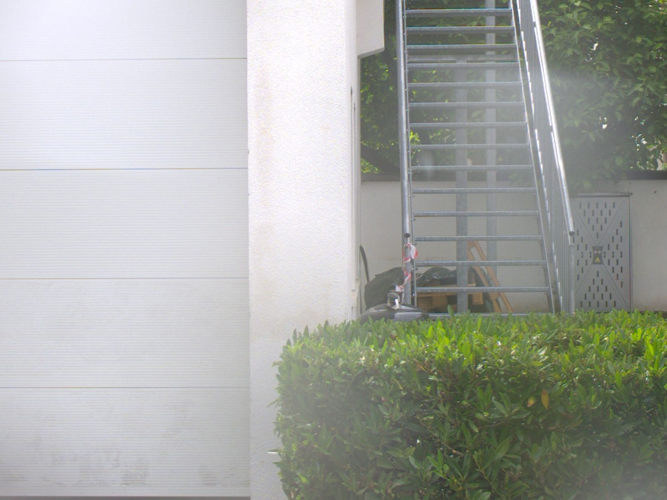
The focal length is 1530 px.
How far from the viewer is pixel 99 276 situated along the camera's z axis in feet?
27.9

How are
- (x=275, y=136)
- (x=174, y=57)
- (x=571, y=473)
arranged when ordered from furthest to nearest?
(x=174, y=57) > (x=275, y=136) > (x=571, y=473)

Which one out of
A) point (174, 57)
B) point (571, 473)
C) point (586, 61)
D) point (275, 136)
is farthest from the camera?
point (586, 61)

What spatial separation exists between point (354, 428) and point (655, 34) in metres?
14.2

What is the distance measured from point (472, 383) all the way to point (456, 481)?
0.38m

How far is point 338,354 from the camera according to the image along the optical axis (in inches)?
246

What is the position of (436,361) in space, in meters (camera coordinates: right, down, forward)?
(0.40, 0.43, 5.94)

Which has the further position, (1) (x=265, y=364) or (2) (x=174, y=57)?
(2) (x=174, y=57)

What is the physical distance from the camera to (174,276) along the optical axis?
27.9 feet

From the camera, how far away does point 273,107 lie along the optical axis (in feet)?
25.4

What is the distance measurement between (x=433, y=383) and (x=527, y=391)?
351mm

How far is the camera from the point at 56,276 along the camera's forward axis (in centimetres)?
853

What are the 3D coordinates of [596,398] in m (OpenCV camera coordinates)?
(1.00, 0.56, 5.83)

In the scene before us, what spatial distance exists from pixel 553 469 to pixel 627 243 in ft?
42.4

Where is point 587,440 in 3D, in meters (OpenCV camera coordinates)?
(0.95, 0.71, 5.76)

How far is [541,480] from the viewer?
5796 millimetres

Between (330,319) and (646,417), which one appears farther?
(330,319)

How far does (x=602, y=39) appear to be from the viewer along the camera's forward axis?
18330 mm

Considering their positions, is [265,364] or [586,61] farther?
[586,61]

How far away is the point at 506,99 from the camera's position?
53.8 ft

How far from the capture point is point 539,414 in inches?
227

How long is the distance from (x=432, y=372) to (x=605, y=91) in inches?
513

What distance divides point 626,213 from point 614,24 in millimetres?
2259
